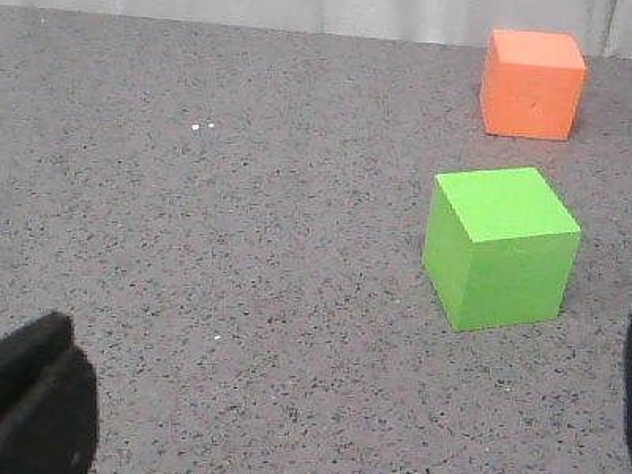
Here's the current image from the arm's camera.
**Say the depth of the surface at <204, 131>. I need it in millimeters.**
About 560 millimeters.

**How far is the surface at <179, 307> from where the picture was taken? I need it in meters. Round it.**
I'd say 0.42 meters.

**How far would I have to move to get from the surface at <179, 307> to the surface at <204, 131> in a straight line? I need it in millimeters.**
They're about 180 millimeters apart.

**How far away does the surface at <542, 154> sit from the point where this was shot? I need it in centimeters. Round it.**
It's roughly 55 centimeters from the lens.

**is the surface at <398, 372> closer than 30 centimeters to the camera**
No

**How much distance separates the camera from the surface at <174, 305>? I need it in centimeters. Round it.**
It's about 42 centimeters away.

